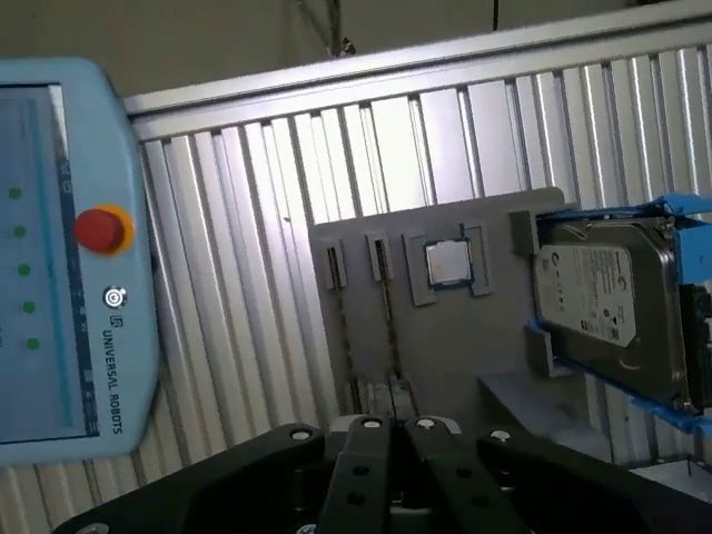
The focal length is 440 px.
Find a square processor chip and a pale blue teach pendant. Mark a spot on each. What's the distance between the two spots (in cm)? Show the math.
Square processor chip: pixel (450, 261), depth ≈ 34.1 cm
Pale blue teach pendant: pixel (55, 257), depth ≈ 31.7 cm
Difference in the image plane ≈ 29.2 cm
Depth difference = 34.1 - 31.7 = 2.4 cm
Total distance = sqrt(difference in the image plane^2 + depth difference^2) = sqrt(29.2^2 + 2.4^2) = 29.3 cm
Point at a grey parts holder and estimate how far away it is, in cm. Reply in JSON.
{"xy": [445, 344], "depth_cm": 35.7}
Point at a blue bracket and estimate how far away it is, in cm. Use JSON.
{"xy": [695, 254], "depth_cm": 20.2}
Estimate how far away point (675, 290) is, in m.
0.210
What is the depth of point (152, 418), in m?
0.361
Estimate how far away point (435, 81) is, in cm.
34.7
